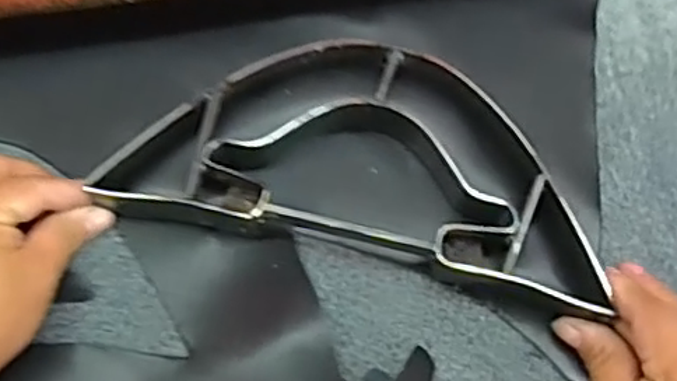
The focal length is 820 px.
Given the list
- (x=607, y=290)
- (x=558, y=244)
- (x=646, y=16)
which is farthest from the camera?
(x=646, y=16)

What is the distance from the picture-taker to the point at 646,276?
1.398 ft

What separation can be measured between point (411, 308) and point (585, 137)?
0.463 ft

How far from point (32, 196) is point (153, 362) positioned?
102mm

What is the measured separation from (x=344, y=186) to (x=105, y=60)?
16.6cm

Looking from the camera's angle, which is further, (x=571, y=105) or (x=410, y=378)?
(x=571, y=105)

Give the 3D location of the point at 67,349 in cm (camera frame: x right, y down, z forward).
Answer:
(-13.8, 8.1, 40.9)

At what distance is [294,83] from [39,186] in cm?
14.8

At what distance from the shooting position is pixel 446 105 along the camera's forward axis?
45.6cm

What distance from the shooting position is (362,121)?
458 mm

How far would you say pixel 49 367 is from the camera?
407mm

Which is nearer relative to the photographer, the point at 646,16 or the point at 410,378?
the point at 410,378

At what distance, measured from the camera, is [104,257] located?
1.406 ft

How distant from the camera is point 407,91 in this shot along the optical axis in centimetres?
45.9

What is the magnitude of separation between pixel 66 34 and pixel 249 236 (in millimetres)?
169

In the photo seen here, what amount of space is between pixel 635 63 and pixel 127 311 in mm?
321

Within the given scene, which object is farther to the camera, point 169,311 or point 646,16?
point 646,16

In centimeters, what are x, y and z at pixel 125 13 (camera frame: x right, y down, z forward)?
(-12.6, -10.4, 47.5)

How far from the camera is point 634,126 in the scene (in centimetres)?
47.0

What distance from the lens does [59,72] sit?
480 mm

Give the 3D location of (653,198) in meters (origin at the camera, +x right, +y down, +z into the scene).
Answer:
(0.173, 0.004, 0.455)

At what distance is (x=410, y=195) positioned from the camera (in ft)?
1.464

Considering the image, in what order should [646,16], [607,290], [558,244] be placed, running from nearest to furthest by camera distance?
[607,290], [558,244], [646,16]
